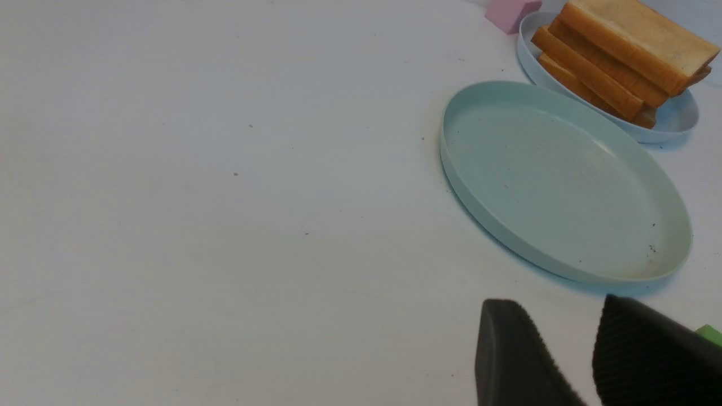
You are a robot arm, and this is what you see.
Q: In terms of depth, which comes first from the camera: the point at [55, 49] or the point at [164, 205]?
A: The point at [164, 205], it seems.
Q: In terms of depth, which comes first from the camera: the point at [532, 267] or the point at [646, 354]?
A: The point at [646, 354], it seems.
Q: Looking at this photo, what's the depth of the point at [342, 217] in millimetres?
A: It's roughly 281 millimetres from the lens.
